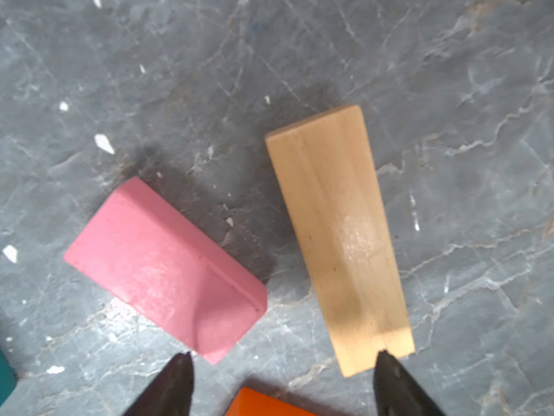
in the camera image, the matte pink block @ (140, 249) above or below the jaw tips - Above.
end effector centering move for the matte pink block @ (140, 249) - Left 1.9 in and up 1.3 in.
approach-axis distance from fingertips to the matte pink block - 0.5 in.
